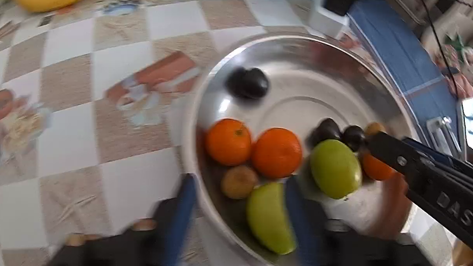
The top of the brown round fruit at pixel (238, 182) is 0.02 metres above the tabletop.
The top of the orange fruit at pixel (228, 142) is 0.03 metres above the tabletop.
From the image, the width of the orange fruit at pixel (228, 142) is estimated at 0.03 metres.
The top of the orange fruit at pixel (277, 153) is 0.03 metres above the tabletop.
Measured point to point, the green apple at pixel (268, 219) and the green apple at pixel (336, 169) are 0.07 metres apart.
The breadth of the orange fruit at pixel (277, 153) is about 0.04 metres.
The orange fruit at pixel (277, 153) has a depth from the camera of 0.17 metres.
